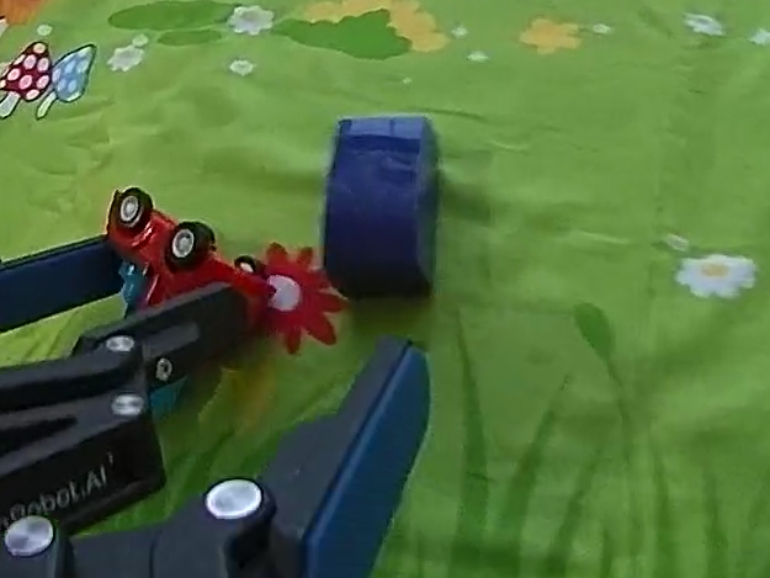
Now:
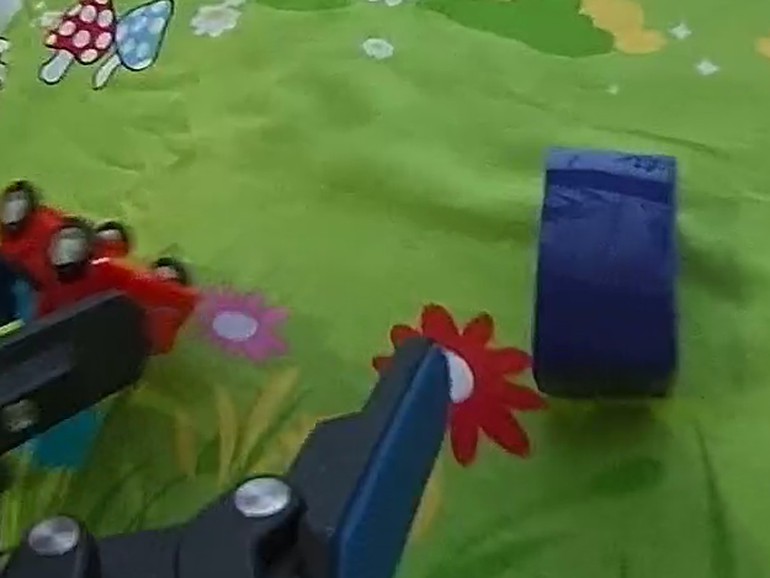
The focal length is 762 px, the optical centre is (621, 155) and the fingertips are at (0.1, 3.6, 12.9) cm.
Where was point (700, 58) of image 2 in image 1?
[473, 50]
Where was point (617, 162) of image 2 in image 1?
[383, 127]
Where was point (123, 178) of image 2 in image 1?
[60, 181]
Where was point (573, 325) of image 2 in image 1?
[348, 245]
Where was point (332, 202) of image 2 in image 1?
[204, 181]
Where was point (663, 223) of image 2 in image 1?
[411, 168]
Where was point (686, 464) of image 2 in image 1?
[446, 343]
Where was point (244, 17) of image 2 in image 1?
[146, 54]
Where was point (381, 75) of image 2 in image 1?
[241, 86]
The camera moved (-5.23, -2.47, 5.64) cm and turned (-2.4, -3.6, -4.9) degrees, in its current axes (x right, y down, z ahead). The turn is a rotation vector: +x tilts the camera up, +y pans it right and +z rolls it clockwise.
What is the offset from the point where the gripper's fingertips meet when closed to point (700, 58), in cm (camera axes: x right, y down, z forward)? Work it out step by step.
Same point in image 1: (473, 50)
Lens distortion: small
With the camera's turn undone = (473, 50) rotated by (2.4, 3.6, 4.9) degrees = (532, 8)
Parallax in x = 532 − 700 = -168 px
Pixels from centre = 532 − 621 = -89 px
Depth = (focal length × move right − pixels from centre × move ahead) ÷ parallax = (762 × (-5.23) − (-89) × 5.64) ÷ (-168) = (-3985.26 − (-501.96)) ÷ (-168) = -3483.3 ÷ (-168) = 20.7 cm
Right of the camera = (x − centre x) × depth ÷ focal length = (700 − 621) × 20.7 ÷ 762 = 2.1 cm
Down from the camera = (y − centre y) × depth ÷ focal length = (58 − 155) × 20.7 ÷ 762 = -2.6 cm
From the fingertips = (right, down, depth) − fingertips = (2.1, -2.6, 20.7) − (0.1, 3.6, 12.9) = (2.0, -6.2, 7.8) cm
Between the fingers? no
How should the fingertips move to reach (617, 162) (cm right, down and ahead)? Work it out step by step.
Same point in image 1: (383, 127)
Lens distortion: small
With the camera's turn undone = (383, 127) rotated by (2.4, 3.6, 4.9) degrees = (438, 78)
Parallax in x = 438 − 617 = -179 px
Pixels from centre = 438 − 621 = -183 px
Depth = (focal length × move right − pixels from centre × move ahead) ÷ parallax = (762 × (-5.23) − (-183) × 5.64) ÷ (-179) = (-3985.26 − (-1032.12)) ÷ (-179) = -2953.14 ÷ (-179) = 16.5 cm
Right of the camera = (x − centre x) × depth ÷ focal length = (617 − 621) × 16.5 ÷ 762 = -0.1 cm
Down from the camera = (y − centre y) × depth ÷ focal length = (162 − 155) × 16.5 ÷ 762 = 0.2 cm
From the fingertips = (right, down, depth) − fingertips = (-0.1, 0.2, 16.5) − (0.1, 3.6, 12.9) = (-0.2, -3.4, 3.6) cm
Between the fingers? no
